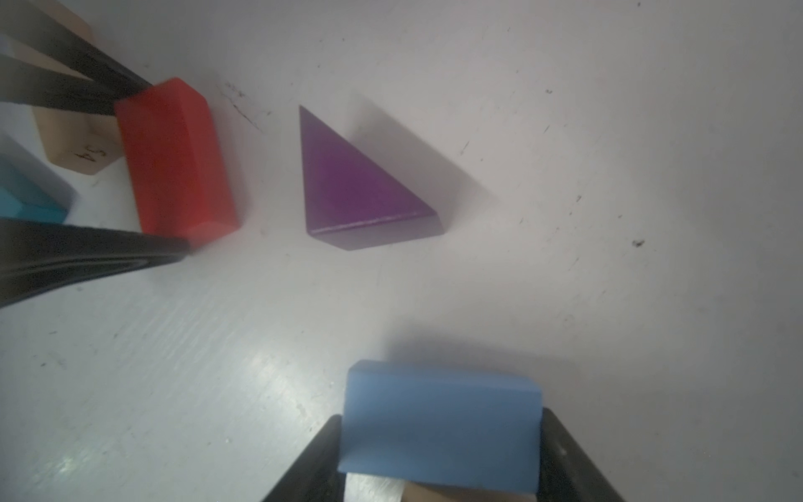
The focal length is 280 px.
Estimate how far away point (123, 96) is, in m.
0.12
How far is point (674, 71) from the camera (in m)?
0.10
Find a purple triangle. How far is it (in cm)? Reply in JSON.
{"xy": [364, 211], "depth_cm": 8.8}
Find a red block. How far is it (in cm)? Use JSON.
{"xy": [182, 192], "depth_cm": 11.0}
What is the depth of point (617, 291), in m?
0.10
